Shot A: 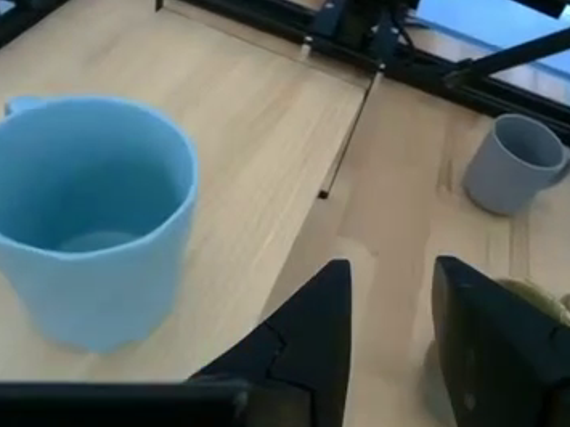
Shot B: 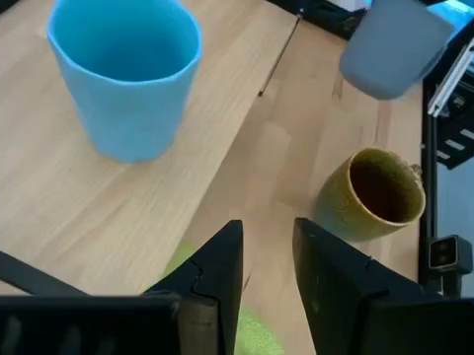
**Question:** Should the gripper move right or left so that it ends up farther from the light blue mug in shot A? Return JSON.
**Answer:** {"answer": "right"}

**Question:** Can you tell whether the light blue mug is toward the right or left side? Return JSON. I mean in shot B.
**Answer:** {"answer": "left"}

